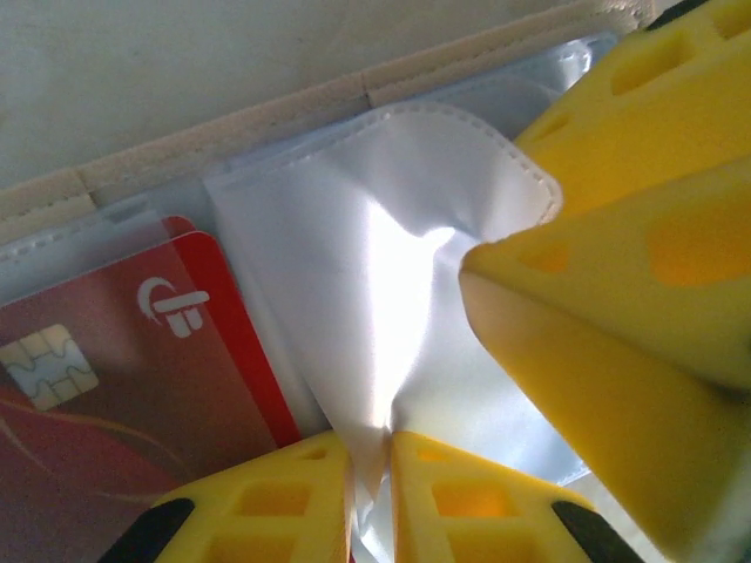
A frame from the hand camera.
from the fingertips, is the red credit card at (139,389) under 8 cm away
yes

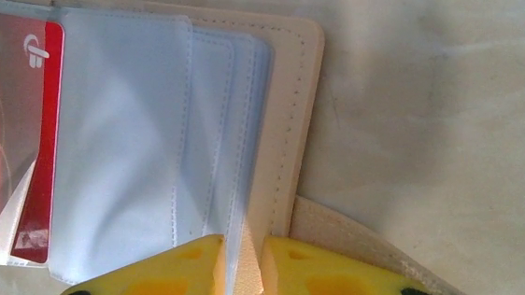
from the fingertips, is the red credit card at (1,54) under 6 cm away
no

